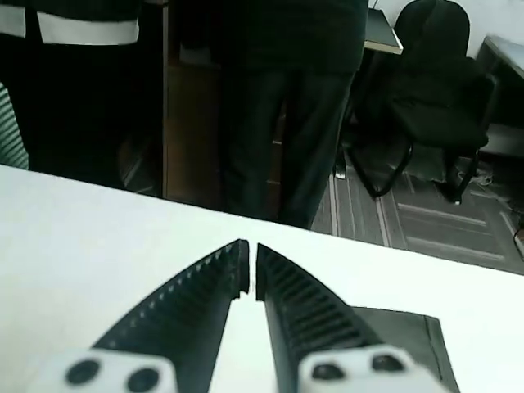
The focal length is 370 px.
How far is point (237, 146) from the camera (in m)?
1.06
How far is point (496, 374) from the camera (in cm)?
45.1
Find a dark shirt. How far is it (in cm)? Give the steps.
Location: (293, 34)
Edges: (223, 36), (364, 36)
Size in pixels = 364 - 223 = 141 px
Physical size ~ 34.0 cm
Depth = focal length * physical size / size in pixels = 370 * 34.0 / 141 = 89.2 cm
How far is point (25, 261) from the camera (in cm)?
46.4
